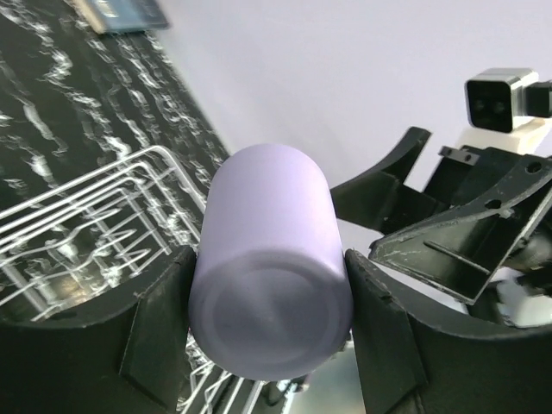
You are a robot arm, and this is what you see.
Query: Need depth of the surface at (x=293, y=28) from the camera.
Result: 26.7 inches
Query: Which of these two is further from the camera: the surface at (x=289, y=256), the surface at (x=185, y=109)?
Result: the surface at (x=185, y=109)
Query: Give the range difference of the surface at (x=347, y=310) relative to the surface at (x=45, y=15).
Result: -15.0 inches
